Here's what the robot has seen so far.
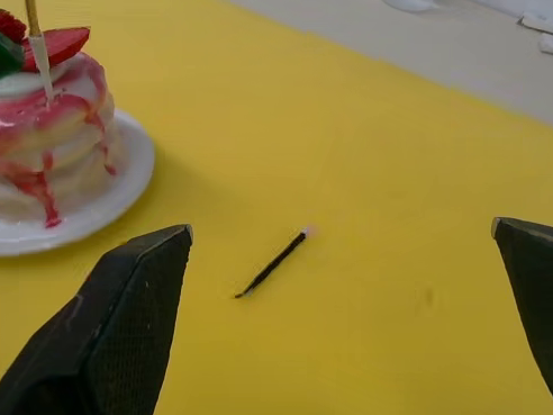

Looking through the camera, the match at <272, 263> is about 23 cm away.
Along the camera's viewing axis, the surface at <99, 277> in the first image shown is 7 cm out.
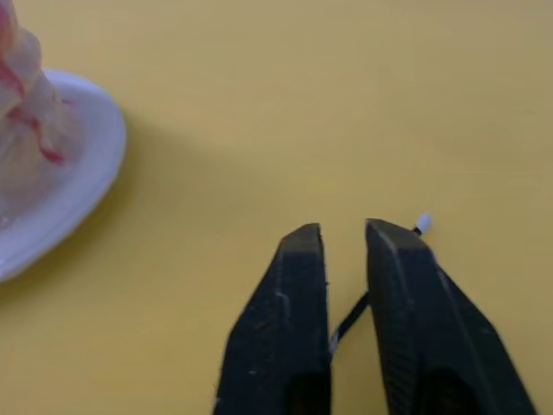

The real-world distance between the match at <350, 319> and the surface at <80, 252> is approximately 9 cm.
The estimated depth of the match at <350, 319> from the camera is 12 cm.
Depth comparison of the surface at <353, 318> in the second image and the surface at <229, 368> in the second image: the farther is the surface at <353, 318> in the second image.
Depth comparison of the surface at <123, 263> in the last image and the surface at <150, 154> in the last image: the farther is the surface at <150, 154> in the last image.
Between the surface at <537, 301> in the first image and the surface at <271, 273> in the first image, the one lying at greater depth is the surface at <271, 273> in the first image.
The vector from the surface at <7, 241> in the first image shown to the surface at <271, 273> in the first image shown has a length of 13 cm.
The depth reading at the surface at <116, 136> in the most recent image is 16 cm.
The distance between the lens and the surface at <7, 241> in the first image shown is 22 cm.
